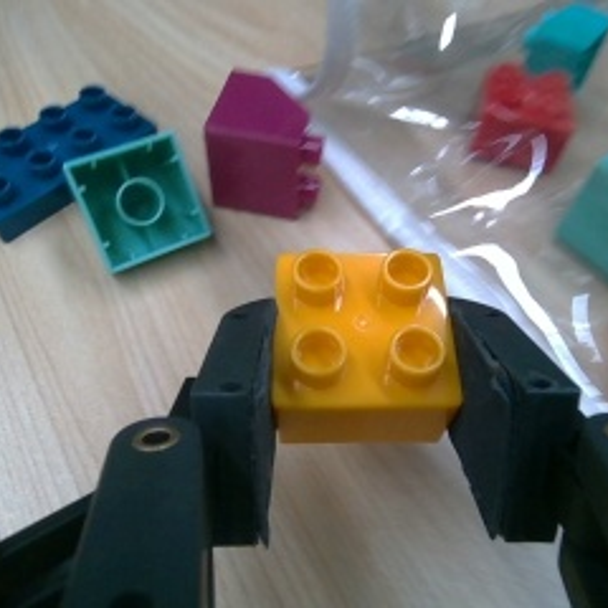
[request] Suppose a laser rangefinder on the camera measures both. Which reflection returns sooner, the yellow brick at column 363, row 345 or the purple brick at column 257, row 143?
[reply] The yellow brick
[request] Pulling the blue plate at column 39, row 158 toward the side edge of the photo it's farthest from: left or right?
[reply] Right
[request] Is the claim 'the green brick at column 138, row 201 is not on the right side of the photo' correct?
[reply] Yes
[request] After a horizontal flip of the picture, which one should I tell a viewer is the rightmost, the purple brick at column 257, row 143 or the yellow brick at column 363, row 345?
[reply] The purple brick
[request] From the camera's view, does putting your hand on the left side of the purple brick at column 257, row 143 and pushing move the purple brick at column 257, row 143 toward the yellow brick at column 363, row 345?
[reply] Yes
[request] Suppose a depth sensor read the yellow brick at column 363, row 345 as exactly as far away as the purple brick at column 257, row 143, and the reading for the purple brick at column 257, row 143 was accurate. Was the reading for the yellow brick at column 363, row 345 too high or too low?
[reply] Too high
